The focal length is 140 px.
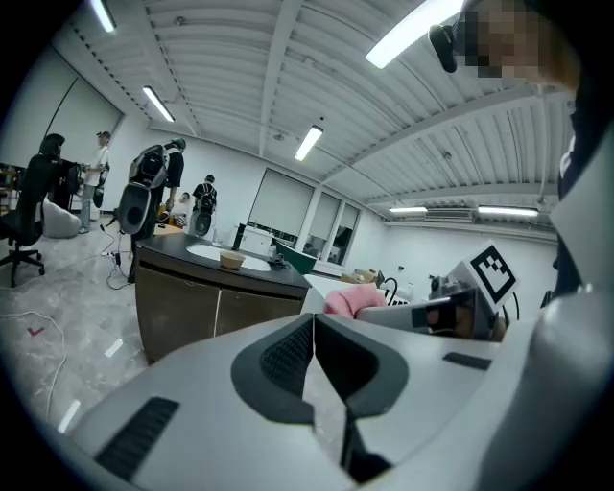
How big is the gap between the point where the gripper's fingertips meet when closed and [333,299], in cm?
4.7

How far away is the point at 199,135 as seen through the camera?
106.96 inches

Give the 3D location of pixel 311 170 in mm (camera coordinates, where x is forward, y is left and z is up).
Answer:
(3919, -51, 2158)

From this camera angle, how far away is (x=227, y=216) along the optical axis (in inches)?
141.07

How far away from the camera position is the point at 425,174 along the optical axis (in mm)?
2214

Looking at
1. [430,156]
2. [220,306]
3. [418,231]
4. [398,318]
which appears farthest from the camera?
[418,231]

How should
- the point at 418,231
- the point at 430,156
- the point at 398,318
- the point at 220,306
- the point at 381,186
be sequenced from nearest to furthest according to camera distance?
the point at 398,318 < the point at 220,306 < the point at 430,156 < the point at 381,186 < the point at 418,231

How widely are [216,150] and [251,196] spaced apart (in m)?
1.692

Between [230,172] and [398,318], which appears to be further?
[230,172]

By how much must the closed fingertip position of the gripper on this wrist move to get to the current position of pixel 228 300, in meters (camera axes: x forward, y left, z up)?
(0.432, 0.348, -0.183)

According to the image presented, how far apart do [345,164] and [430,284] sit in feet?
13.130

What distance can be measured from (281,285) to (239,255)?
230 millimetres

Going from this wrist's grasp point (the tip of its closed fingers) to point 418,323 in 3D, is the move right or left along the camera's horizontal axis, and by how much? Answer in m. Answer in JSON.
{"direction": "right", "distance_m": 0.094}

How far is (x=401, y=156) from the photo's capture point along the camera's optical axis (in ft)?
6.875

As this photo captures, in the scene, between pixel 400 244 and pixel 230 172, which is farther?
pixel 400 244

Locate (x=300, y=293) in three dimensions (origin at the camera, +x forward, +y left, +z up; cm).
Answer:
(65.7, 4.1, -23.2)

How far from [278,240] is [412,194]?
3837 mm

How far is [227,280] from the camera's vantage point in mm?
526

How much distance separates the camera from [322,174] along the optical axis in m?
3.963

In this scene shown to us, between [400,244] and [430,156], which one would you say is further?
[400,244]

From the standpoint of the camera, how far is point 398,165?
236.2cm

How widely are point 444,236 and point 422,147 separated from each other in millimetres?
3045

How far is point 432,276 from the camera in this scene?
3424 millimetres

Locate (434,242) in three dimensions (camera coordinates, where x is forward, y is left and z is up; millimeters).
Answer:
(3603, -3776, 75)

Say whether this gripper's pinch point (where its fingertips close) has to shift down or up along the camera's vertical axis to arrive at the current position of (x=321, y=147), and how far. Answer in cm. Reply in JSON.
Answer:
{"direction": "up", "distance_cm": 210.4}

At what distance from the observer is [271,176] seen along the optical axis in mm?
3895

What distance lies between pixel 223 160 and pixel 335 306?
4611mm
